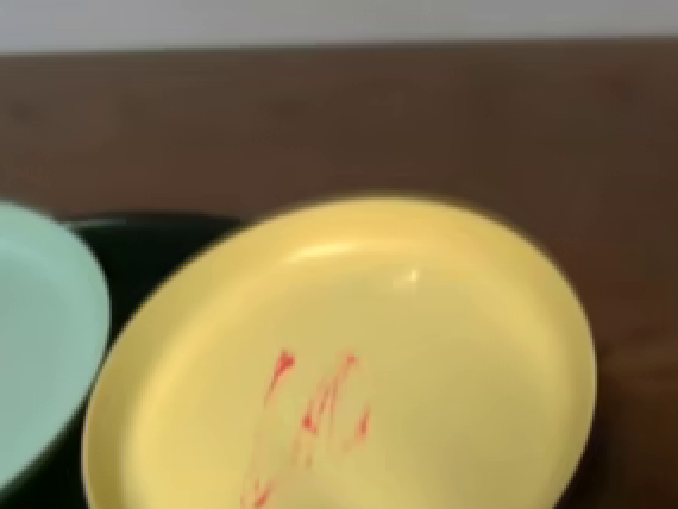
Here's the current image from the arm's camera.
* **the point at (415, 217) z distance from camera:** 32.8 centimetres
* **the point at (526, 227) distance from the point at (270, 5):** 30.6 centimetres
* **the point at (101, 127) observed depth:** 52.1 centimetres
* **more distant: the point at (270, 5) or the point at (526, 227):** The point at (270, 5)
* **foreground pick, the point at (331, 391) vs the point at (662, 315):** The point at (331, 391)
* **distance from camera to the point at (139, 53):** 62.1 centimetres
